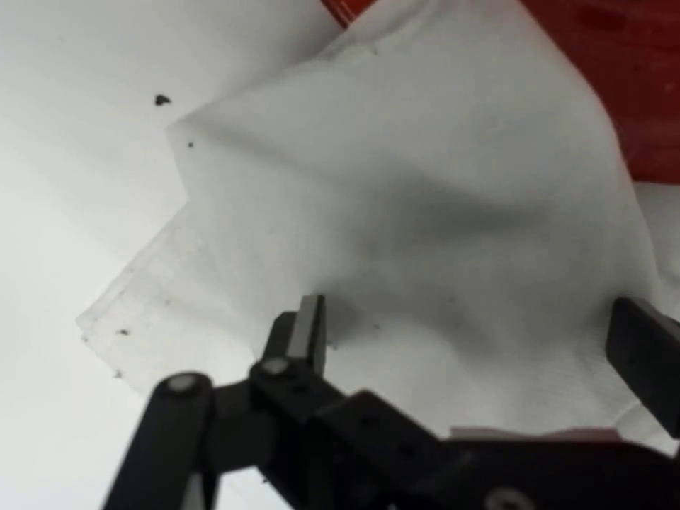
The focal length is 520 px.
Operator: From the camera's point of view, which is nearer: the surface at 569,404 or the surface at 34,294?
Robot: the surface at 569,404
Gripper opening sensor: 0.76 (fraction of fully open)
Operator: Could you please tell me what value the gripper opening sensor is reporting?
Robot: The gripper opening sensor is reporting 0.76 as a fraction of fully open.
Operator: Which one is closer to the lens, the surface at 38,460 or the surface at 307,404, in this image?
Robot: the surface at 307,404
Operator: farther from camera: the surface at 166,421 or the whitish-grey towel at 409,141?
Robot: the whitish-grey towel at 409,141
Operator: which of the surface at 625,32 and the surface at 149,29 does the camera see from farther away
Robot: the surface at 149,29
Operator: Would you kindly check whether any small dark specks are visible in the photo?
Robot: Yes, several are visible.
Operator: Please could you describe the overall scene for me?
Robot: A thin, whitish cloth or tissue lies wrinkled on a pale surface scattered with a few small dark specks. Part of a glossy red object shows at the top right, and the black jaws of a gripper reach in from the bottom and right edges.
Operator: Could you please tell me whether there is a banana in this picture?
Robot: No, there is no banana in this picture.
